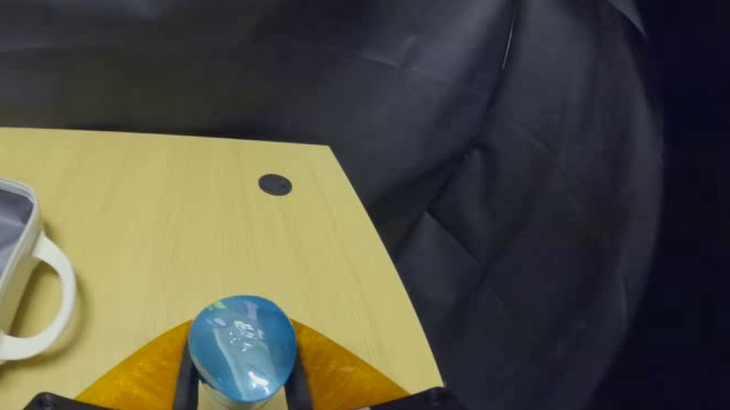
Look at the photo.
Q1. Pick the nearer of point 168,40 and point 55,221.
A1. point 55,221

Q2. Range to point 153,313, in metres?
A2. approx. 0.320m

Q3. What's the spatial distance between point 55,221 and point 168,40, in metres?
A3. approx. 0.394m

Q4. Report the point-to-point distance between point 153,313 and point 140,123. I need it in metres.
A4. approx. 0.455m

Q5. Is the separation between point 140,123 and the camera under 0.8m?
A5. yes

